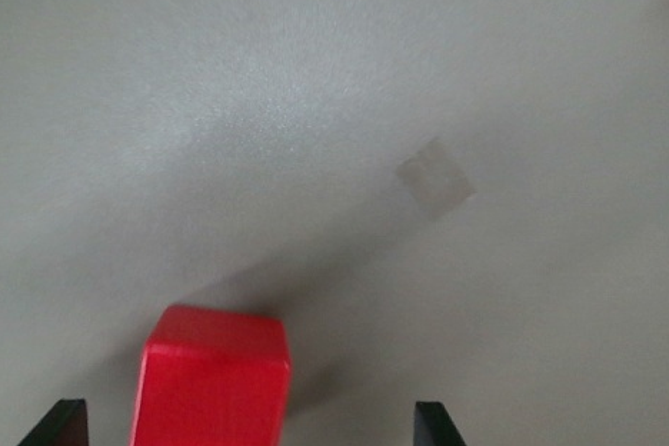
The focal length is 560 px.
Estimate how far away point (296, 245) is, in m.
0.237
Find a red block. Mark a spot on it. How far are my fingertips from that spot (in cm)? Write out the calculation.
Where the fingertips would meet: at (252, 414), depth ≈ 16.4 cm
Red block: at (215, 370), depth ≈ 18.4 cm
Ahead = object depth - fingertip depth = 18.4 - 16.4 = 2.0 cm
Right of the fingertips ≈ -1.4 cm
Down from the fingertips ≈ -0.7 cm
Distance = √(ahead² + right² + down²) = √(2.0² + (-1.4)² + (-0.7)²) = 2.5 cm
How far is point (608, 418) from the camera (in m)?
0.251
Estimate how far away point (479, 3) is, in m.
0.233
